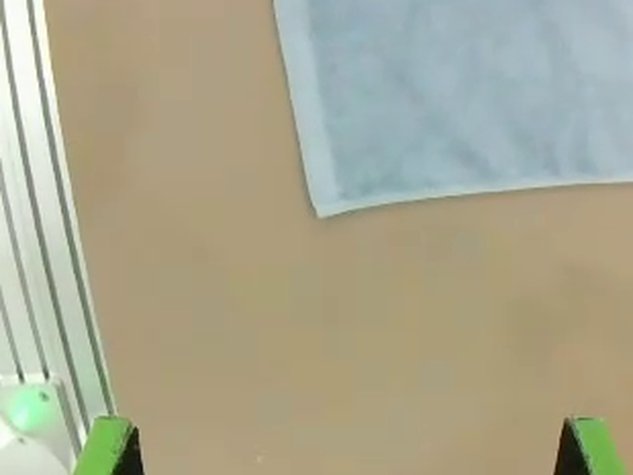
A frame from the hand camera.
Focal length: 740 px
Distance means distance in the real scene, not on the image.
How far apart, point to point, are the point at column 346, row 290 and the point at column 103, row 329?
18 cm
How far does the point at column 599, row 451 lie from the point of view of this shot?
11 cm
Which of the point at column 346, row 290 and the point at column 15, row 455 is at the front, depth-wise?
the point at column 346, row 290
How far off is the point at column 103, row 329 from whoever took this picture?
53 cm
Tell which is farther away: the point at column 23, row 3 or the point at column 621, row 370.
the point at column 23, row 3
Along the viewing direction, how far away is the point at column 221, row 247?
50 cm
